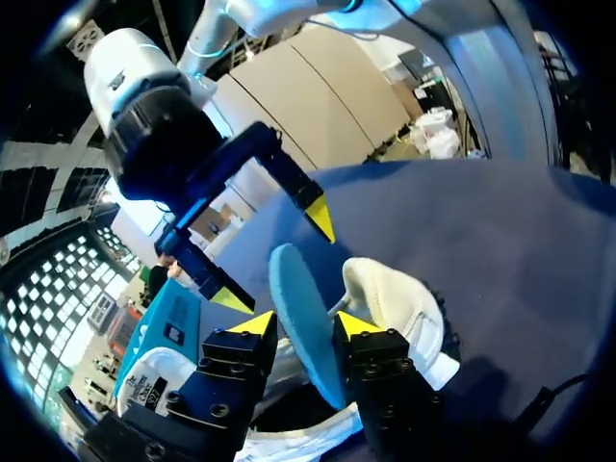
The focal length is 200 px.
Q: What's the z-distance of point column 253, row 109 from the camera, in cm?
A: The camera is 172 cm from point column 253, row 109.
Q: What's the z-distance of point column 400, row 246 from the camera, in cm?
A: The camera is 24 cm from point column 400, row 246.
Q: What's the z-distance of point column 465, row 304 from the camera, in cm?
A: The camera is 14 cm from point column 465, row 304.
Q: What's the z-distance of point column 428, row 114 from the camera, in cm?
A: The camera is 166 cm from point column 428, row 114.
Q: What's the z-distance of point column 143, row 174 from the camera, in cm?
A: The camera is 9 cm from point column 143, row 174.
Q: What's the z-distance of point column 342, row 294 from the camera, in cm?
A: The camera is 26 cm from point column 342, row 294.
